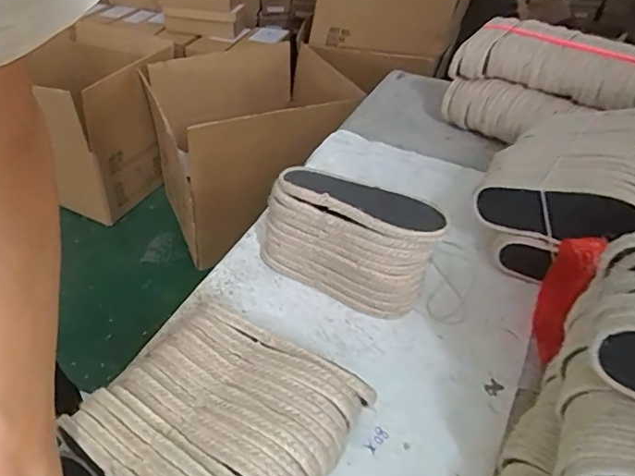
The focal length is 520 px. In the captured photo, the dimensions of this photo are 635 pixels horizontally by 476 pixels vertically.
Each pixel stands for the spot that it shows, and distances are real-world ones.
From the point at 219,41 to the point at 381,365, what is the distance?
4.665 ft

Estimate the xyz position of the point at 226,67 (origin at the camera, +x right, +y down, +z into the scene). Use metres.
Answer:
(-0.280, -0.519, 1.533)

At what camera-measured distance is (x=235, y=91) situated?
1514mm

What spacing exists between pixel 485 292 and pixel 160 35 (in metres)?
1.414

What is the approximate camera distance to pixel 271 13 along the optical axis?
6.528 ft

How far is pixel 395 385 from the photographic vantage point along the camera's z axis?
49.8 cm

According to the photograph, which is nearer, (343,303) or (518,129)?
(343,303)

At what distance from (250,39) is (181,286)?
81.0 centimetres

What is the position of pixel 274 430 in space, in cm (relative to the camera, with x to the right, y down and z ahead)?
(-3.2, 13.0, 36.8)

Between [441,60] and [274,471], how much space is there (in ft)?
4.584

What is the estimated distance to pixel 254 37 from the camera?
161.2cm

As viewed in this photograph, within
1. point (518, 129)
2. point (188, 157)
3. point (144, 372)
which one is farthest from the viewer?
point (188, 157)

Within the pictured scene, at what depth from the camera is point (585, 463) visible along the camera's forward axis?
32.9cm

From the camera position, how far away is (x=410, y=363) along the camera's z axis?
51.9 cm

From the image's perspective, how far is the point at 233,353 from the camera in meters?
0.433

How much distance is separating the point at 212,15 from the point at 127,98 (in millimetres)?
393

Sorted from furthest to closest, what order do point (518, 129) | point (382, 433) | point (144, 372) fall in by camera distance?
point (518, 129) → point (382, 433) → point (144, 372)

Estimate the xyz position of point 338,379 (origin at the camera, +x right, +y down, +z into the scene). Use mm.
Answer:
(12, 105, 411)

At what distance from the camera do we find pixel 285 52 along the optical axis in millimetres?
1593

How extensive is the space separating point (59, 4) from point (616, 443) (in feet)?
1.352

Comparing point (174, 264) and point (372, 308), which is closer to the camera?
point (372, 308)

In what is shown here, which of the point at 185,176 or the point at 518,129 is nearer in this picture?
the point at 518,129

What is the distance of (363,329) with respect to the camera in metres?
0.534
